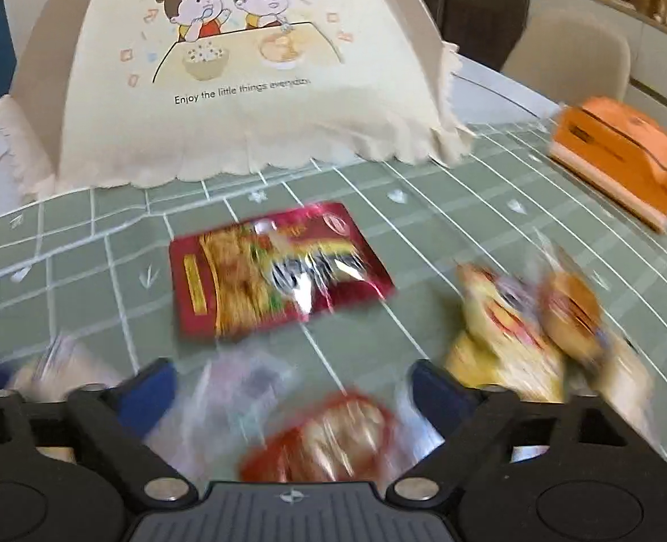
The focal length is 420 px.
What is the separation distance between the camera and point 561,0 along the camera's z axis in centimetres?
99.3

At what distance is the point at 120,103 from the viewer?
0.322 metres

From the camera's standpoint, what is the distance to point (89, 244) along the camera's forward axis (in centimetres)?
27.6

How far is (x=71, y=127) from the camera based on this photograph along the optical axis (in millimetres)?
317

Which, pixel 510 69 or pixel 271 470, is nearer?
pixel 271 470

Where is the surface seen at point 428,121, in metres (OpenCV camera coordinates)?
(0.094, -0.143, 0.387)

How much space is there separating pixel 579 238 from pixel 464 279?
0.159 metres

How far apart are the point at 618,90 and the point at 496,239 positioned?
982 millimetres

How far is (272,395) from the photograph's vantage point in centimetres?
20.9

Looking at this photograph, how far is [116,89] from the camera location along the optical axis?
31.9cm

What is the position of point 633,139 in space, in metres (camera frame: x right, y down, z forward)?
(0.304, -0.127, 0.331)

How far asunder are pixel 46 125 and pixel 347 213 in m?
0.336

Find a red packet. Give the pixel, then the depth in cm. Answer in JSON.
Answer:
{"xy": [320, 441], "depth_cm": 17.8}

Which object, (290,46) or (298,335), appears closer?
(298,335)

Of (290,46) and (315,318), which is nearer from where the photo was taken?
(315,318)

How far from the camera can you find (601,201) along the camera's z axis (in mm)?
365

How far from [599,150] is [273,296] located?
360 mm

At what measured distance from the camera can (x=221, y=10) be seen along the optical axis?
328 millimetres
